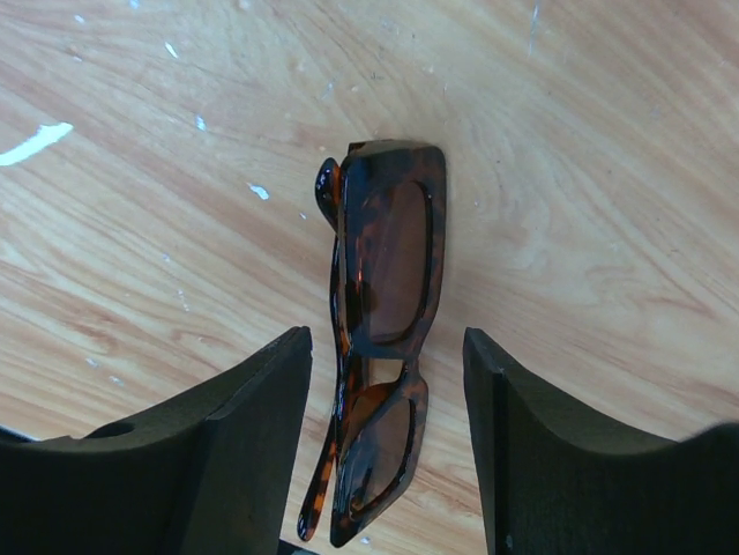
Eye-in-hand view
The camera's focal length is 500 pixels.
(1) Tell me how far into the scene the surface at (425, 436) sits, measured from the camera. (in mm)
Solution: About 202 millimetres.
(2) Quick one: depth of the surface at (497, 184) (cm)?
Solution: About 15.9 centimetres.
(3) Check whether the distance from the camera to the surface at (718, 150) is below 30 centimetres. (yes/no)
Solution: Yes.
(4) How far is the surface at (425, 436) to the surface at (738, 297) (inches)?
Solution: About 5.1 inches.
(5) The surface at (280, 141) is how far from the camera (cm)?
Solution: About 15.5 centimetres.
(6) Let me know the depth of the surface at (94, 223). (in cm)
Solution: About 16.8 centimetres.
